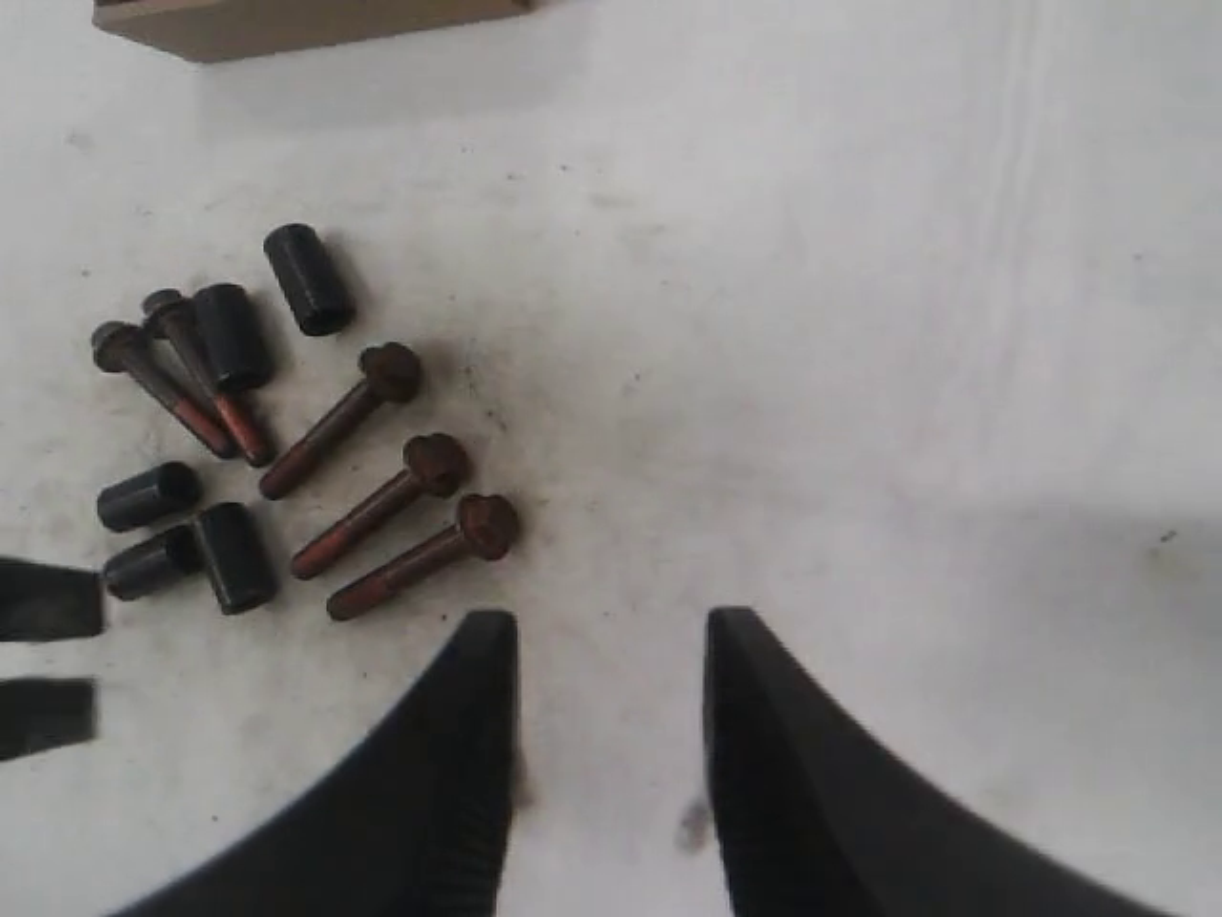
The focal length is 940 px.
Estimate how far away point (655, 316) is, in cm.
25.8
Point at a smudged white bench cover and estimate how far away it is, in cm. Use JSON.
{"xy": [915, 287], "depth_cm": 22.5}
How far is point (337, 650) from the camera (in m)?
0.307
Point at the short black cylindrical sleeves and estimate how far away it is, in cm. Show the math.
Pixel: (310, 277)
Edge pixels: (285, 226), (335, 333)
Size in pixels = sqrt((335 - 285)**2 + (333 - 226)**2) = 118 px
Actual size ~ 3.8 cm
Depth = focal length * actual size / size in pixels = 940 * 3.8 / 118 = 30.3 cm
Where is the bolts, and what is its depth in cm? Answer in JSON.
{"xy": [373, 511], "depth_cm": 28.9}
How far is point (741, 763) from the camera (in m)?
0.098
